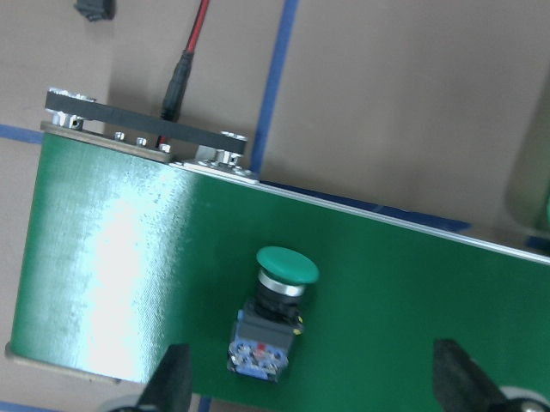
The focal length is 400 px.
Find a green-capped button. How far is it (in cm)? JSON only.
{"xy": [289, 266], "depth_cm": 24.5}
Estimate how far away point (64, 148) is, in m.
0.238
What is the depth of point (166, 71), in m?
0.300
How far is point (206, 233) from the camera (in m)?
0.252
